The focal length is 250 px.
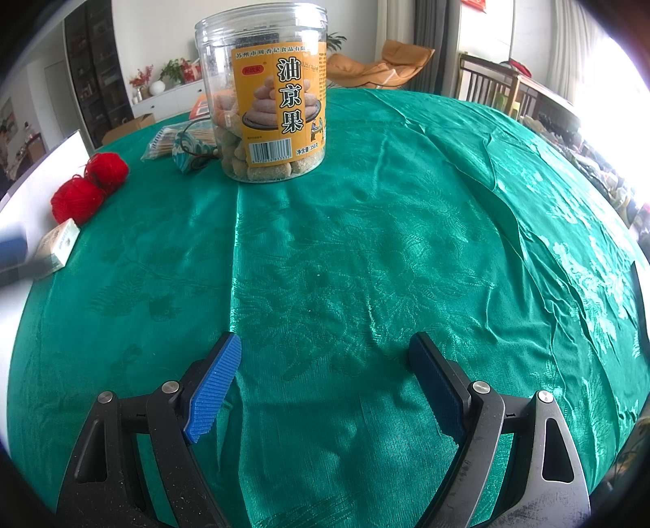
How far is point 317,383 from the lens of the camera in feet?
0.36

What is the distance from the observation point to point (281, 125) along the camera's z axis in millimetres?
171

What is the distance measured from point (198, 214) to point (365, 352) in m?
0.17

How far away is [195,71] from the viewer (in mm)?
1829

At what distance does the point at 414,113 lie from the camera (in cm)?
35.6

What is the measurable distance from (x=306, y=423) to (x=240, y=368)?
42 mm

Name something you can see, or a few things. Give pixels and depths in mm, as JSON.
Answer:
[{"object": "bench", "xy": [366, 252], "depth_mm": 158}, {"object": "green cloth", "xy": [528, 228], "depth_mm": 172}]

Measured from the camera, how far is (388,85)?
149.5 centimetres

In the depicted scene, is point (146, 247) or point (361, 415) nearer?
point (361, 415)

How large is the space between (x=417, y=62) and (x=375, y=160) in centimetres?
215.2

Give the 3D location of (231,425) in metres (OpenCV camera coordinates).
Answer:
(-0.042, 0.073, 0.095)

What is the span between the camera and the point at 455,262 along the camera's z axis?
0.493 feet

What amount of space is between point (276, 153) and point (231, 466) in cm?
21.3

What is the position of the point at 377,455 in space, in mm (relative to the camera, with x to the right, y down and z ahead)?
(25, 82, 86)

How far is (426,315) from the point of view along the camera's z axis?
128 mm

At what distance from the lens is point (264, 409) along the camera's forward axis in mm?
101

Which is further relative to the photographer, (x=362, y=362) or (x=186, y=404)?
(x=362, y=362)

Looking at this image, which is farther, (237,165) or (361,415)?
(237,165)
